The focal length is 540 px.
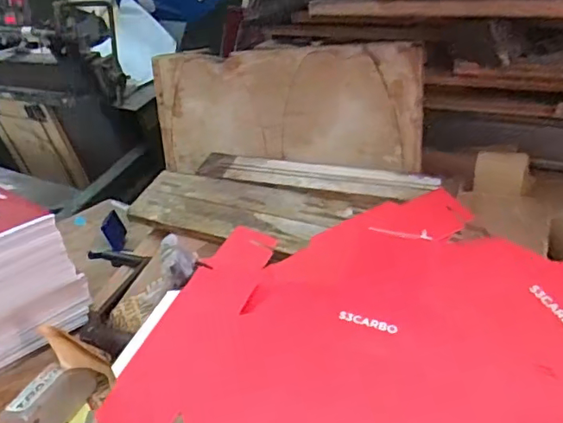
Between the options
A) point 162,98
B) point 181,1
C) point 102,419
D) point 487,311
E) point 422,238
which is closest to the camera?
point 102,419

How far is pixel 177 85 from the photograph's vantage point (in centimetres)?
92.4

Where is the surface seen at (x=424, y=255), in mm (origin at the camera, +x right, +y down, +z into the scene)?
(166, 52, 655)

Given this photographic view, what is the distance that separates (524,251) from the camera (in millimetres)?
651

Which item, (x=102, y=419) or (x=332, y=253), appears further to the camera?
(x=332, y=253)

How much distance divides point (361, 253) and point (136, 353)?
29.1cm

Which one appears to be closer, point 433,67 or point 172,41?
point 433,67

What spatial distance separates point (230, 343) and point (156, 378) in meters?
0.090

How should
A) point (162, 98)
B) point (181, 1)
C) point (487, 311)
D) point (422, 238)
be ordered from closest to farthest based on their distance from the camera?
point (487, 311) → point (422, 238) → point (162, 98) → point (181, 1)

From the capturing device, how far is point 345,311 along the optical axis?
2.053 feet

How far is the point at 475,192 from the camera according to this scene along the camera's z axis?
30.66 inches

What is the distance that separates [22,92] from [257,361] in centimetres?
117.6

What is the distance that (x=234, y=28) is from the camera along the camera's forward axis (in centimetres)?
104.2

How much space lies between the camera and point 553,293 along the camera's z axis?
60.6cm

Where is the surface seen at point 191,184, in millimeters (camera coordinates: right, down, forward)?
(-143, -42, 852)

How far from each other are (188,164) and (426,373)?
56.8 centimetres

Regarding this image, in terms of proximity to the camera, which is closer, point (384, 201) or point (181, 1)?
point (384, 201)

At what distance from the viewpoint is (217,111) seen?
0.911 meters

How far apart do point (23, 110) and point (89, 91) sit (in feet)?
1.097

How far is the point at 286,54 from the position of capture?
2.770 ft

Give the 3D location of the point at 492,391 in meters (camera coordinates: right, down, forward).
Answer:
(0.201, 0.173, 0.540)

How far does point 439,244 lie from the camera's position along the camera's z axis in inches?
26.13

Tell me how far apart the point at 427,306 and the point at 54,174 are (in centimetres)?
131.0
